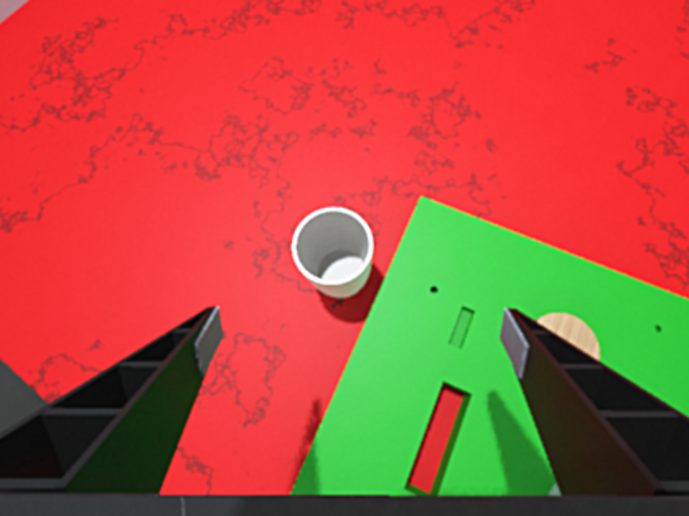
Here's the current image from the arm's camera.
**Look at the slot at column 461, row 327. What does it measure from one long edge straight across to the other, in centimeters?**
0.9

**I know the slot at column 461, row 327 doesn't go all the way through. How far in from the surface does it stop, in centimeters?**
0.7

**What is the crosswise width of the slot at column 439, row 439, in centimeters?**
1.9

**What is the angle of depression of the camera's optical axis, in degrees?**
73

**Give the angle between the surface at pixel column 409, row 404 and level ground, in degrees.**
0

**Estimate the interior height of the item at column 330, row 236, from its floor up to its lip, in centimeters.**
6.4

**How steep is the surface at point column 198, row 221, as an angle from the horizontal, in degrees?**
0

